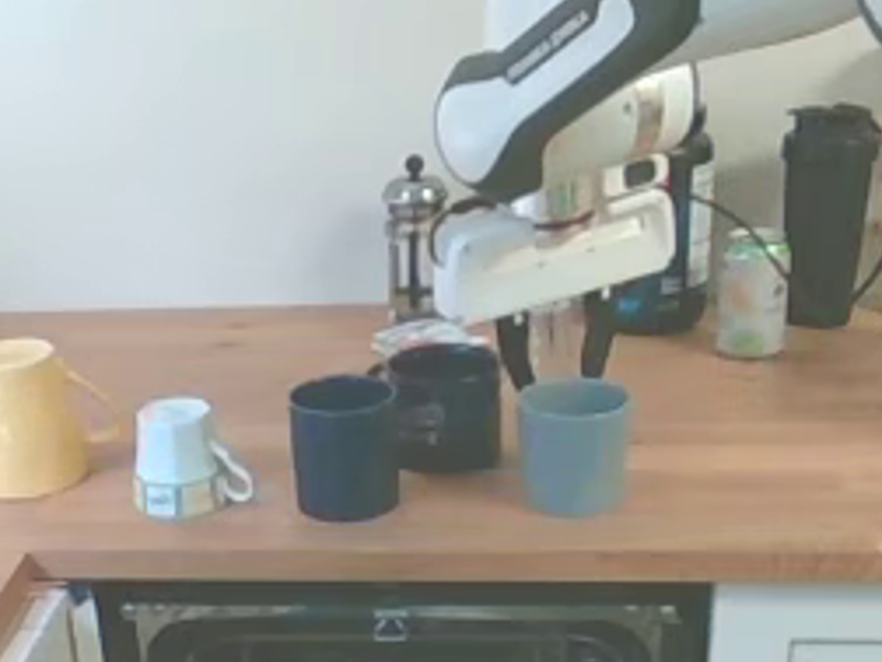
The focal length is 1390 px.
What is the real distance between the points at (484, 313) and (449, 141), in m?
0.192
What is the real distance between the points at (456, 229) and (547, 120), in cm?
21.5
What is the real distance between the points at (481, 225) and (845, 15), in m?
0.363
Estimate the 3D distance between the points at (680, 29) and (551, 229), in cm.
31.4
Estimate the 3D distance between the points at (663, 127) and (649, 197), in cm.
15.1
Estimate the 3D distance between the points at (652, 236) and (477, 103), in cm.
27.4
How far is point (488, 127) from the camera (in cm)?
88.4
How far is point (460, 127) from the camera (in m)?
0.903
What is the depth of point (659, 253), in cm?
110.4
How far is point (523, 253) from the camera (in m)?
1.067
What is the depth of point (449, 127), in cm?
91.2
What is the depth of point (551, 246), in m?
1.073
